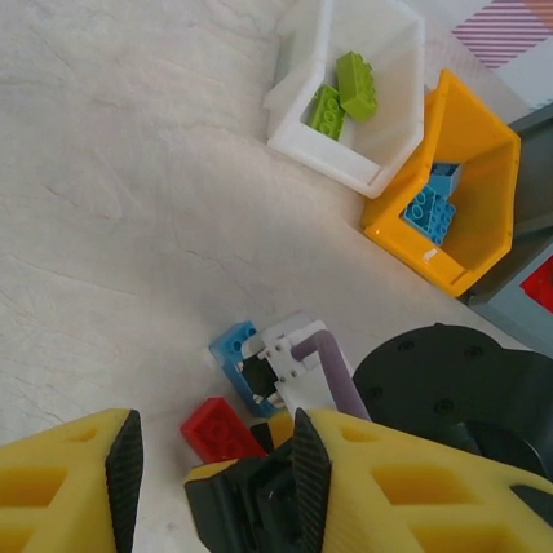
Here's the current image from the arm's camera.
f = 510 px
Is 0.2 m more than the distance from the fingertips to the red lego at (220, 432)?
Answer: no
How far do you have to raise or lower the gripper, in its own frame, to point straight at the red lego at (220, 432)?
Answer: 0.189 m down
